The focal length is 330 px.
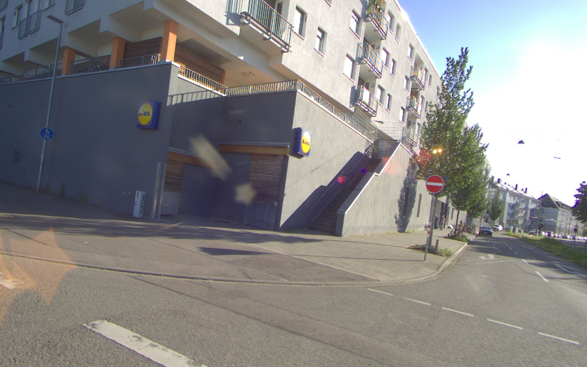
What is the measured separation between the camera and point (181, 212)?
46.5ft

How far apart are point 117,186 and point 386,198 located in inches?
560

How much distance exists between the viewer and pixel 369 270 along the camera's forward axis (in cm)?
870

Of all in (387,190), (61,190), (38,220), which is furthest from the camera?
(387,190)

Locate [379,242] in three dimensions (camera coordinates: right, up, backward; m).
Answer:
(3.80, -2.52, -14.75)

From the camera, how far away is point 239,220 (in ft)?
47.9

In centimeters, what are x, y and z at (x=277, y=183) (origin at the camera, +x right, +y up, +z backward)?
(-67, 0, -1343)

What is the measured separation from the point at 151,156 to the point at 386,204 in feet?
43.6

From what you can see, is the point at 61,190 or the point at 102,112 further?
the point at 61,190

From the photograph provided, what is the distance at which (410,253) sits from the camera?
1251 cm

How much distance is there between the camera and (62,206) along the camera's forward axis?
12.1m

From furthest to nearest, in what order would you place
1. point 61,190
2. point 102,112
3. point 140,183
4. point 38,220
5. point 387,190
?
1. point 387,190
2. point 61,190
3. point 102,112
4. point 140,183
5. point 38,220

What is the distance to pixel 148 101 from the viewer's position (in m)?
12.7

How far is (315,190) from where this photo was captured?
1556cm

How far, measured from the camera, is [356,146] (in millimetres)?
19563

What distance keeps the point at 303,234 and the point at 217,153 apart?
5.59 meters

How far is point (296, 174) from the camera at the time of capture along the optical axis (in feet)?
45.8

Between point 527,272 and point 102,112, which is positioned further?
point 102,112

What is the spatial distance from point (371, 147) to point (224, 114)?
10412 millimetres

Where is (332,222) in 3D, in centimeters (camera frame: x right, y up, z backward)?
(180, -175, -1553)

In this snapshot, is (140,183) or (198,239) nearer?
(198,239)

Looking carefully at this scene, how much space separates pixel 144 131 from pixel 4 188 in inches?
352

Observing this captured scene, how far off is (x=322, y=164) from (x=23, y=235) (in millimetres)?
11686
